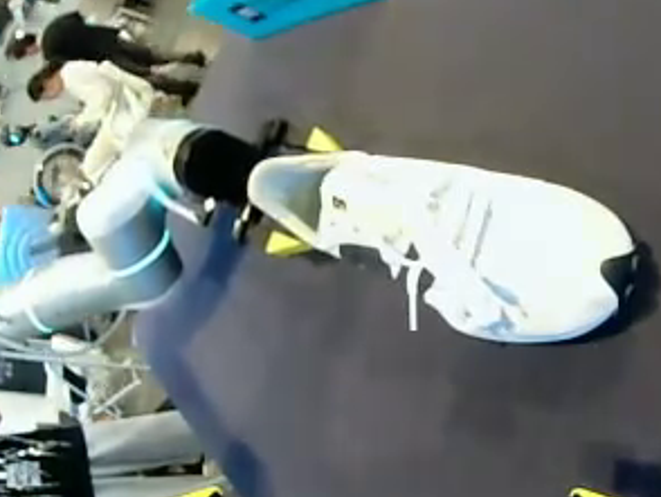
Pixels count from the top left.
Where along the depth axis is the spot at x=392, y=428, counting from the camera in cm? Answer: 36.4
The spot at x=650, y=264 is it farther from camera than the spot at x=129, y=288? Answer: no
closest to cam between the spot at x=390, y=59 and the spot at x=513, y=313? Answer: spot at x=513, y=313
